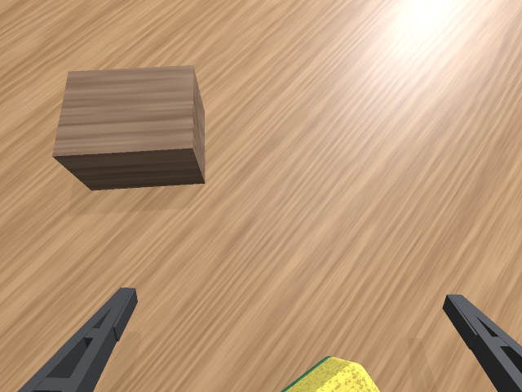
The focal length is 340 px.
In the wrist camera view, aligning the jaws with the block at (132,127) takes a move of 0.06 meters left and 0.05 meters up.
From the viewpoint of this photo, the block at (132,127) is 0.13 meters away.
Relative to my fingers, the point at (333,210) is on my right.
The in-plane displacement between the gripper axis and the point at (333,301) amounts to 0.02 meters right and 0.02 meters down.
For the fingers to line up with the point at (22,125), the hand should shift 0.13 meters left.
